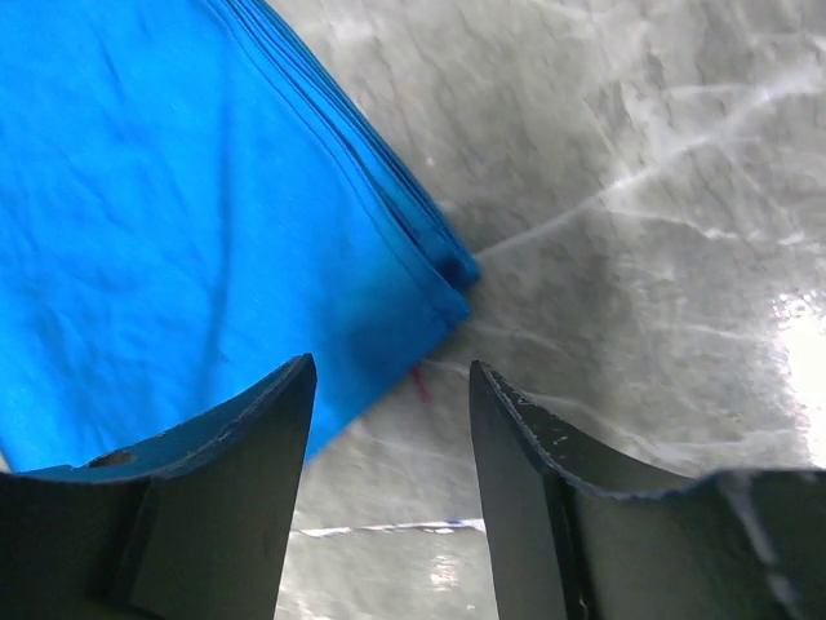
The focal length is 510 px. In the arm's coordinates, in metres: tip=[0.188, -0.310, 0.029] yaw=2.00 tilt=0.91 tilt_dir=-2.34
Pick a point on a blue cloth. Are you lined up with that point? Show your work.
Blue cloth: pixel (211, 222)
Going straight down, the gripper lands at: (412, 366)
Offset right in the image ≈ -0.083 m
Offset up in the image ≈ 0.050 m
Image right, in the arm's axes = (cos(yaw), sin(yaw)) = (cos(2.00), sin(2.00)) = (-0.416, 0.909)
Image up, in the arm's axes = (-sin(yaw), cos(yaw)) = (-0.909, -0.416)
Move = offset right × image right + offset up × image up = -0.083 × (-0.416, 0.909) + 0.050 × (-0.909, -0.416) = (-0.011, -0.096) m
Target = tip + move = (0.188, -0.310) + (-0.011, -0.096) = (0.177, -0.406) m
Distance to move = √((-0.011)² + (-0.096)²) = 0.097 m
Lined up (within 0.02 m)? 0.097 ≥ 0.02, so no
